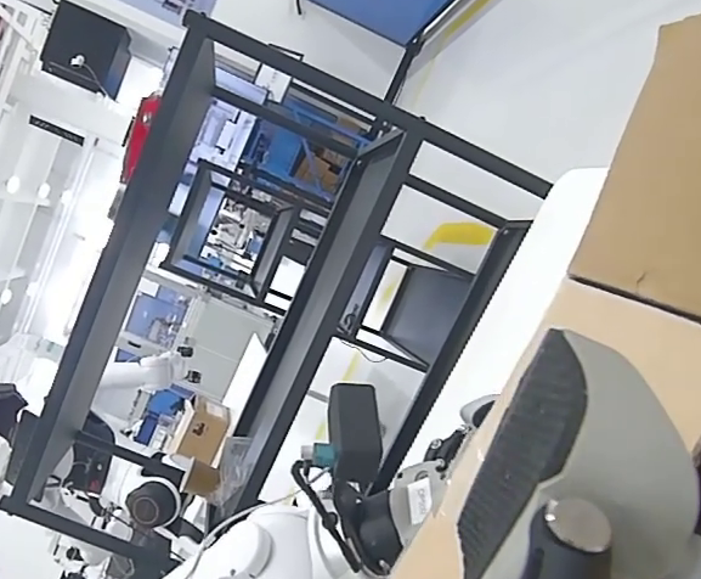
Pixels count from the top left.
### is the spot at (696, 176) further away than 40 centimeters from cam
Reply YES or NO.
NO.

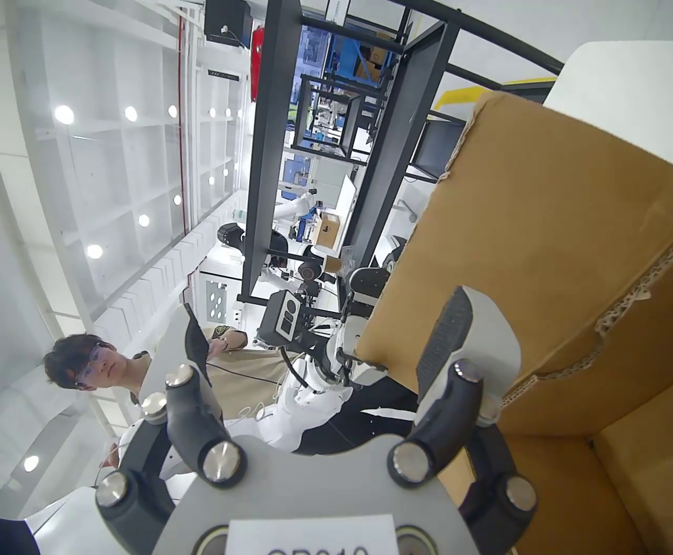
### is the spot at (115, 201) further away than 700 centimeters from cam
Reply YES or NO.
NO.

